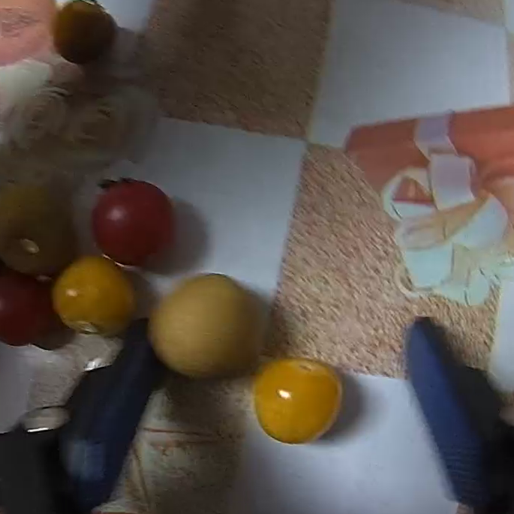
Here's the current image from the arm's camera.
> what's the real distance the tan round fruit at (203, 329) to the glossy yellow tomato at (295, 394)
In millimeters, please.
Straight line: 26 millimeters.
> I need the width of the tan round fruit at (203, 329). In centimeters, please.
My estimate is 2.7 centimeters.
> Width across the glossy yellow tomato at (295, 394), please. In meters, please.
Roughly 0.021 meters.
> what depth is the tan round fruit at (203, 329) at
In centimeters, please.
It's 10.2 centimeters away.
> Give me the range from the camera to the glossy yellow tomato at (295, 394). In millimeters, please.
Roughly 103 millimeters from the viewpoint.
